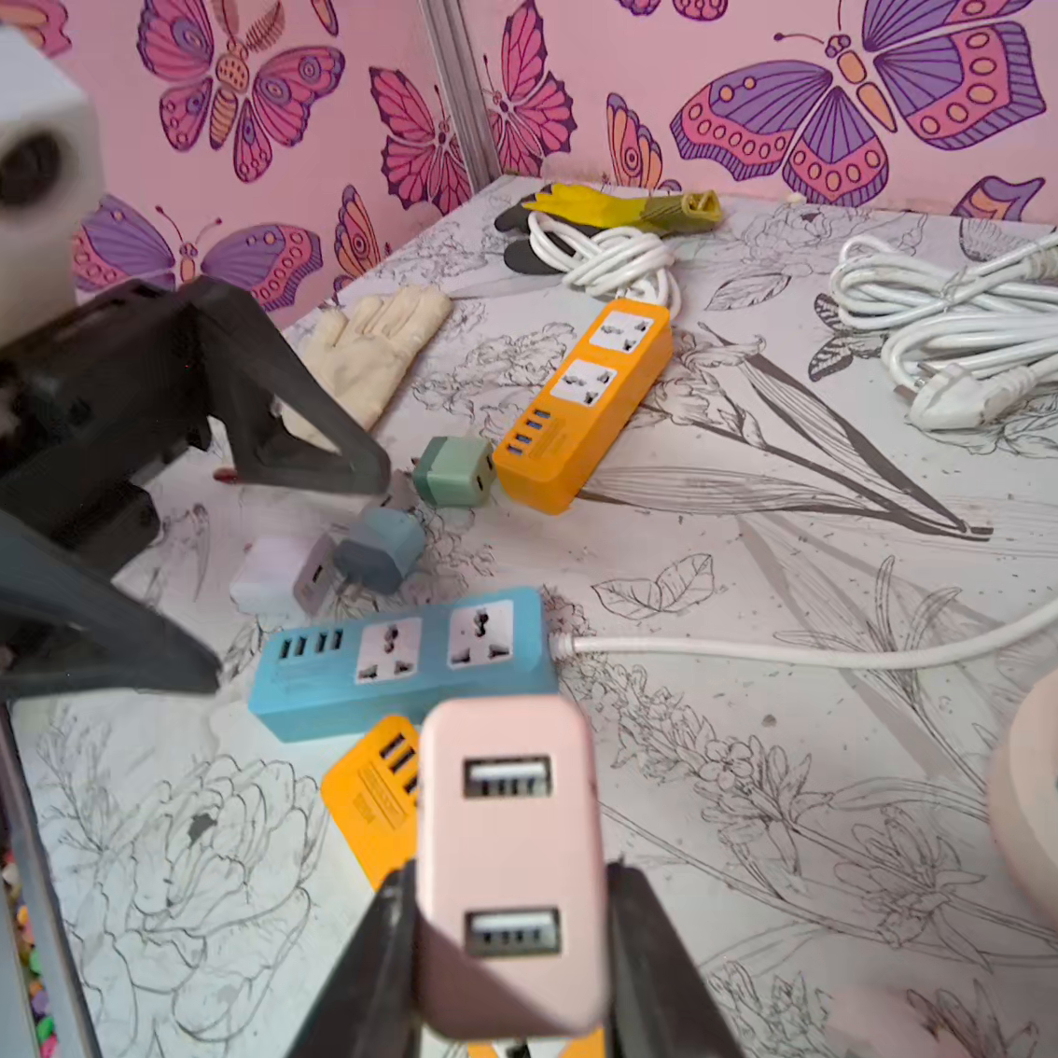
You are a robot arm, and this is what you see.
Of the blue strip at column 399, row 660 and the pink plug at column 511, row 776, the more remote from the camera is the blue strip.
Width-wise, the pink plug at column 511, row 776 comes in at 1.0 inches.
